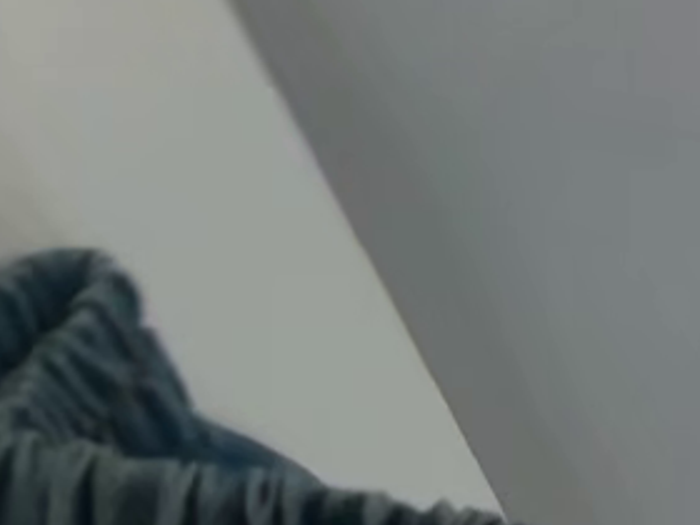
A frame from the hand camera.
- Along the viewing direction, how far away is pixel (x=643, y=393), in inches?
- Around 20.0 inches.
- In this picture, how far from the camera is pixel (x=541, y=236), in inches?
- It's roughly 19.4 inches from the lens.
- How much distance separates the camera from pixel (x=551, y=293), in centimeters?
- 50.1 centimeters.
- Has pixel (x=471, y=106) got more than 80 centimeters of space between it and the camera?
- nope
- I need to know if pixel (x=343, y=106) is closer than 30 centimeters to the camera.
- nope
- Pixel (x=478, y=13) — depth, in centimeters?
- 46.5 centimeters from the camera.
